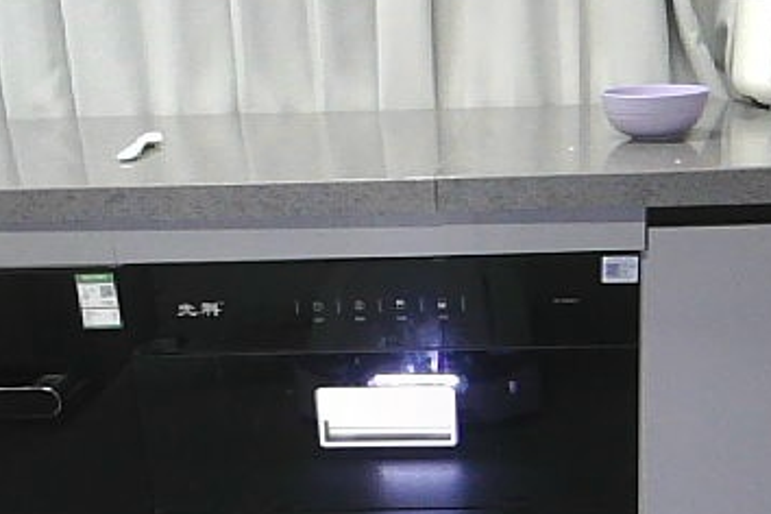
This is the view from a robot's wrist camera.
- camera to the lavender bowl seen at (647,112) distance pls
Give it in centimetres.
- 130 cm
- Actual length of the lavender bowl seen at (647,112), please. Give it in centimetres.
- 11 cm
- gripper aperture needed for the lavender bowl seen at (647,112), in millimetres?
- 64 mm
